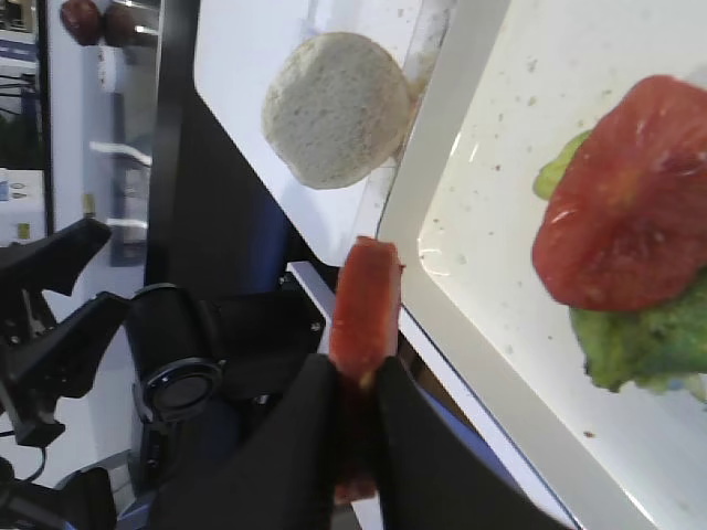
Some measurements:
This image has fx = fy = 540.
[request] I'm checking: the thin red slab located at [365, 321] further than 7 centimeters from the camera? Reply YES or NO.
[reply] YES.
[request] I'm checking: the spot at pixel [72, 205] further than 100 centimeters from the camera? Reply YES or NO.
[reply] YES.
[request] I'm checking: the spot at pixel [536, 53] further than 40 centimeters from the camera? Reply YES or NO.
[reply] NO.
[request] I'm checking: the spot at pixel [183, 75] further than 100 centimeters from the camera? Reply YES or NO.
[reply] NO.
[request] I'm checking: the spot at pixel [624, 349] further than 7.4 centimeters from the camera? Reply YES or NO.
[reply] YES.
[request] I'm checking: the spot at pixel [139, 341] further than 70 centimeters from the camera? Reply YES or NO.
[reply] NO.
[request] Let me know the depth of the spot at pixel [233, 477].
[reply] Roughly 7.3 centimeters.
